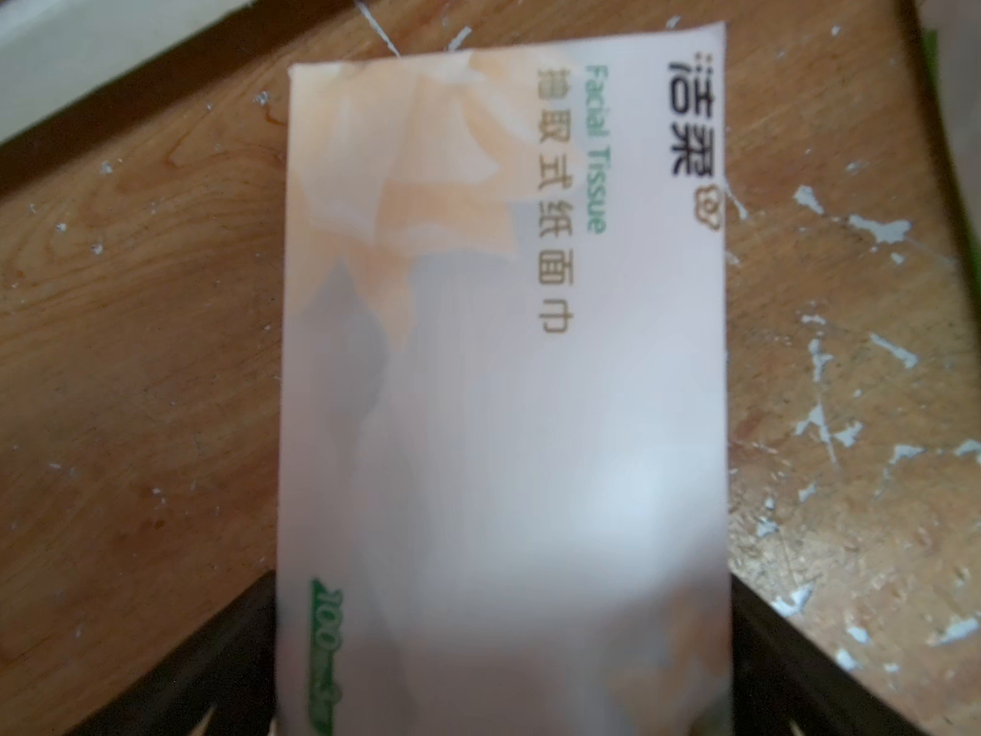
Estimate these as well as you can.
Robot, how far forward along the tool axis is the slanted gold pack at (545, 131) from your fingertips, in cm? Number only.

1.9

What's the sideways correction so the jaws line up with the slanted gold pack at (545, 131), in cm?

right 0.9

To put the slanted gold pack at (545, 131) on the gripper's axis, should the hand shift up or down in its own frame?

up

